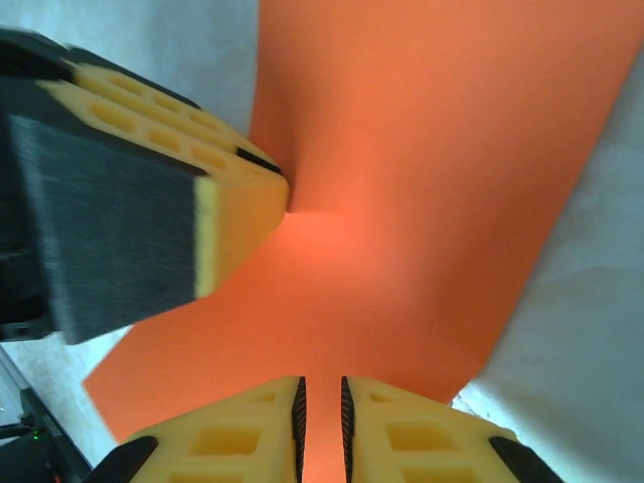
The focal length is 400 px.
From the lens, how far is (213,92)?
0.476 feet

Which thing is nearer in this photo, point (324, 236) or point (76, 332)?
point (76, 332)

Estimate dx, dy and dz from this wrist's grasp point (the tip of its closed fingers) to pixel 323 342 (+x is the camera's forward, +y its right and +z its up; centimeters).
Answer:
(3.7, 0.0, 0.4)

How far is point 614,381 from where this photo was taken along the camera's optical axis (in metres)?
0.079

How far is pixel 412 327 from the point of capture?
0.352 feet

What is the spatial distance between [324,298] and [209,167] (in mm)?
55

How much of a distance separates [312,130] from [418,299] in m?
0.058

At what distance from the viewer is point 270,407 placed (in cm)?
7.4

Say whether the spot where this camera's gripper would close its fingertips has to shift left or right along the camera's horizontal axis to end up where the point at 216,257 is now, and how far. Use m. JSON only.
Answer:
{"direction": "left", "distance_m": 0.027}

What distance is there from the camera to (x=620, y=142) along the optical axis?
72 millimetres

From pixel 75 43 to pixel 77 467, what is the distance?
0.361 metres

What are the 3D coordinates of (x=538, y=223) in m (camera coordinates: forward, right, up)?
(0.083, 0.046, 0.005)

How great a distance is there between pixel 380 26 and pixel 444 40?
0.018m

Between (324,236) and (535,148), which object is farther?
(324,236)

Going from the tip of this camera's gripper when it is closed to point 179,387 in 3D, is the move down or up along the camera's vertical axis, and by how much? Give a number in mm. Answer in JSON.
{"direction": "down", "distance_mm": 38}

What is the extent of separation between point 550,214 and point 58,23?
27.5 cm

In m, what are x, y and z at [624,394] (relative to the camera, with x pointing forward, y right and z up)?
(0.078, 0.060, -0.030)

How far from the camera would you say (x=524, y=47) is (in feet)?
0.258

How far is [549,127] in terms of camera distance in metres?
0.078

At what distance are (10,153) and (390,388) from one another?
0.089m

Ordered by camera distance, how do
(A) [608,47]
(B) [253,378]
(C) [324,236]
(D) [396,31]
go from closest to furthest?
(A) [608,47] < (D) [396,31] < (C) [324,236] < (B) [253,378]

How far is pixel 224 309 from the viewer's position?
16.3 cm

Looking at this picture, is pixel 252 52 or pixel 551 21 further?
pixel 252 52

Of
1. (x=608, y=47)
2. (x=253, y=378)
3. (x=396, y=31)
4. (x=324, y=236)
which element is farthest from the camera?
(x=253, y=378)

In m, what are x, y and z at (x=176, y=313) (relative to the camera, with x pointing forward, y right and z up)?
(0.191, -0.070, -0.033)

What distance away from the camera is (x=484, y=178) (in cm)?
8.8

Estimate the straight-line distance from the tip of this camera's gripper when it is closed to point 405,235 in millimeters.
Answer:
45
